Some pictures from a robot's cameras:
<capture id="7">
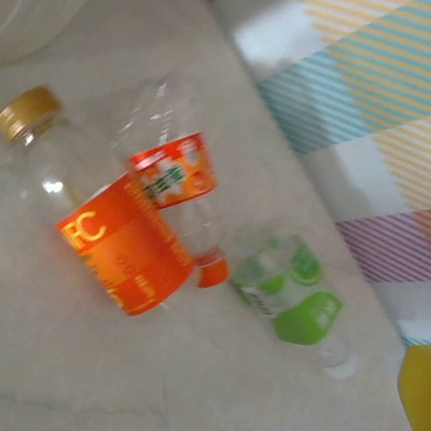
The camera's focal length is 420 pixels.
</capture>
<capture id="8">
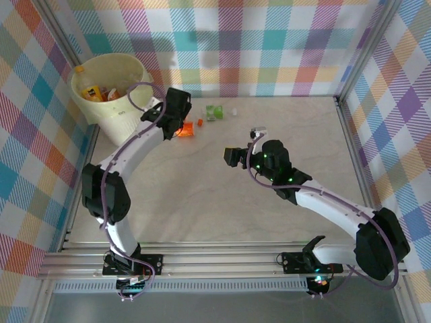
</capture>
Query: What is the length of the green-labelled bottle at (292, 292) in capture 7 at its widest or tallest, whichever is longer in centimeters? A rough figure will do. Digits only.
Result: 15
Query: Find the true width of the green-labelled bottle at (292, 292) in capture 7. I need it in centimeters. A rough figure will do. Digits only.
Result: 6
